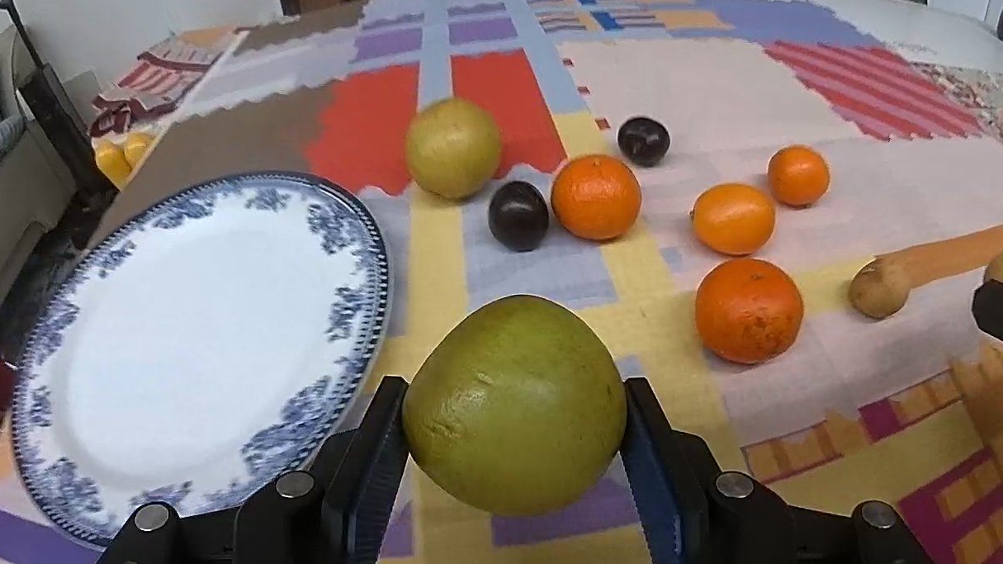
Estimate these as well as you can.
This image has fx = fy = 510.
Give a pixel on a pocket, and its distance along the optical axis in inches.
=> I'd need a view that shows the pocket, and this one doesn't.
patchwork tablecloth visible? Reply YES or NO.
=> YES
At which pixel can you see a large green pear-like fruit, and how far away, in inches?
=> x=516, y=409, 3.5 inches
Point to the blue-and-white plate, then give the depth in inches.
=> x=190, y=343, 7.6 inches
